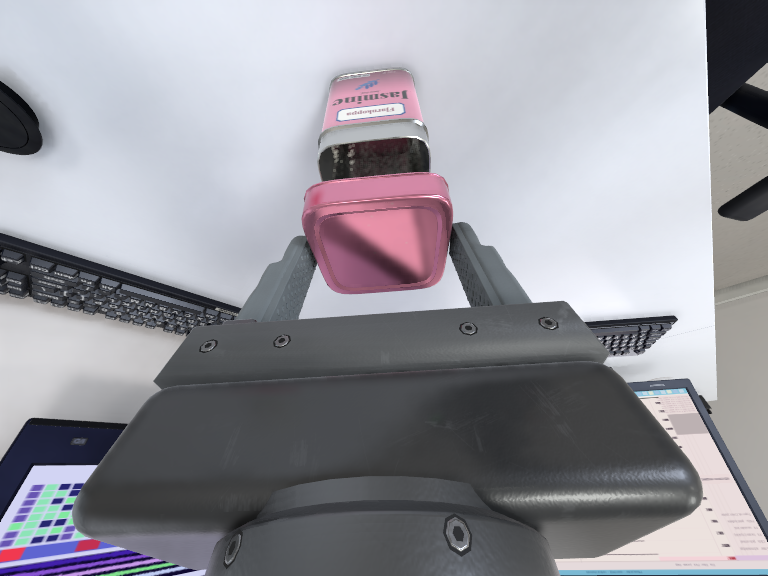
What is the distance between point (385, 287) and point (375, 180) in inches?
2.82

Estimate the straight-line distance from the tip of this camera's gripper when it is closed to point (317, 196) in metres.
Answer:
0.05

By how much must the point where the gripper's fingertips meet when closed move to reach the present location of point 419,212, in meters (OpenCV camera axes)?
(0.019, -0.010, -0.031)

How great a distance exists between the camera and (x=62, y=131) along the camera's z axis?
0.26 meters

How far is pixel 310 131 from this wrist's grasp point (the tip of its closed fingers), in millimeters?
177

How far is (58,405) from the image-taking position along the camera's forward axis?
0.44m

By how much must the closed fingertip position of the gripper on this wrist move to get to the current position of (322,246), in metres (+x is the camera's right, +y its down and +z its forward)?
(-0.032, 0.004, -0.015)

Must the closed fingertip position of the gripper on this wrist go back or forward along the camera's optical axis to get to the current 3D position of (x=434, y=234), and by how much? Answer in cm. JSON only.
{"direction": "back", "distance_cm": 1.9}

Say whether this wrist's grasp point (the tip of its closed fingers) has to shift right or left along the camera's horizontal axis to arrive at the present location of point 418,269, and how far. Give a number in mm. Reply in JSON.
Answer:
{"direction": "right", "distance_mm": 23}

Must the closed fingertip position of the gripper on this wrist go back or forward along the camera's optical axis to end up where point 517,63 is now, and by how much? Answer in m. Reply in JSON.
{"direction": "forward", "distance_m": 0.063}

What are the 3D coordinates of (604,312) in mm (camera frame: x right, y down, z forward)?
(486, 54, 595)

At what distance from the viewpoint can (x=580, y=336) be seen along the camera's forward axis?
0.07m

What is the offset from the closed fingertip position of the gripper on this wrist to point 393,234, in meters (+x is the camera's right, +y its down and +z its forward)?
(0.007, -0.002, -0.020)

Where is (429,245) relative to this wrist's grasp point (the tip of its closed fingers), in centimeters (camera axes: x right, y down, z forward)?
(2.7, 0.3, -1.2)

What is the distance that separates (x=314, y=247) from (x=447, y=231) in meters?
0.07

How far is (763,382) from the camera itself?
5.553 feet

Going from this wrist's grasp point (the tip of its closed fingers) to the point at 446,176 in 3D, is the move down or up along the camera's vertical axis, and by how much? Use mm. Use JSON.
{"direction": "up", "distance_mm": 101}

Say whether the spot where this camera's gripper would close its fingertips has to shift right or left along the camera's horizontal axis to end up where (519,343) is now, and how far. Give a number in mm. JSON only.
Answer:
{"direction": "right", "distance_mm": 35}

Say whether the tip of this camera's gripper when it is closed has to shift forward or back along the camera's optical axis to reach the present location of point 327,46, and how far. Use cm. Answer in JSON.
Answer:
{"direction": "forward", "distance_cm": 5.0}

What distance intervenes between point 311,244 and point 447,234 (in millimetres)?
72
